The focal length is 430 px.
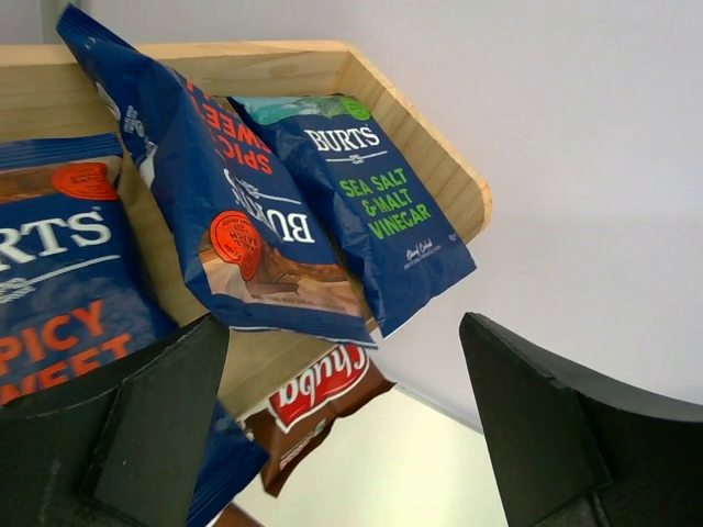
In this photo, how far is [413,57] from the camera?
0.39m

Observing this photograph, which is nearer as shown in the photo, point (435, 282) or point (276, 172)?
point (276, 172)

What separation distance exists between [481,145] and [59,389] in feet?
1.39

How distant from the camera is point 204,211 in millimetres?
178

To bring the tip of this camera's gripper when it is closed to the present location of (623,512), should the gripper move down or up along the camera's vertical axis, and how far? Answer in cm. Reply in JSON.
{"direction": "down", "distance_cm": 1.9}

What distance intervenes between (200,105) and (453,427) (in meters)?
0.74

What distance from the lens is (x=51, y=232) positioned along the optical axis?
0.585 feet

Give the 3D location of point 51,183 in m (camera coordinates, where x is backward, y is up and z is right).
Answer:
(-0.191, 0.038, -0.136)

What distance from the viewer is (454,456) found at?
75.4 centimetres

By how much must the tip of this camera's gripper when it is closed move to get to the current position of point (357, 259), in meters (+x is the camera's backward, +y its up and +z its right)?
(-0.116, 0.024, 0.005)

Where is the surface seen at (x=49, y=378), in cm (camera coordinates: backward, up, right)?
(-15.4, -4.0, -11.1)

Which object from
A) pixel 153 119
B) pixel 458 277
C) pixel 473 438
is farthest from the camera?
pixel 473 438

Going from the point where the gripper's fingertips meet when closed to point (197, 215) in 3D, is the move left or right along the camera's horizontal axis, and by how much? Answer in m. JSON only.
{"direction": "left", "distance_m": 0.062}

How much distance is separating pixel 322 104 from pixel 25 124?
0.591 feet

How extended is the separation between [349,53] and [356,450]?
571 mm

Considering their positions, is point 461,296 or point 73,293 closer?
point 73,293

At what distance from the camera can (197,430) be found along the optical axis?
0.12 m

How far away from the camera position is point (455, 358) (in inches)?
27.27

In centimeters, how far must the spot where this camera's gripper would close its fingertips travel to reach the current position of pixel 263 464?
8.7

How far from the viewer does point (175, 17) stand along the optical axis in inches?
16.76

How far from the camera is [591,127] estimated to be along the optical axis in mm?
390

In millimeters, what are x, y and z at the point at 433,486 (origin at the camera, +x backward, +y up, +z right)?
(-704, -364, 133)

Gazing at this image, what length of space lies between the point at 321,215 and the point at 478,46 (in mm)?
229

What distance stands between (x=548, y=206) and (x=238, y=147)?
35.6cm

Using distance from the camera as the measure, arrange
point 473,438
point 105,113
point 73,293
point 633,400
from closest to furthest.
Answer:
point 633,400 → point 73,293 → point 105,113 → point 473,438

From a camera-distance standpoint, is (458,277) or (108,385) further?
(458,277)

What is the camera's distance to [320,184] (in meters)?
0.27
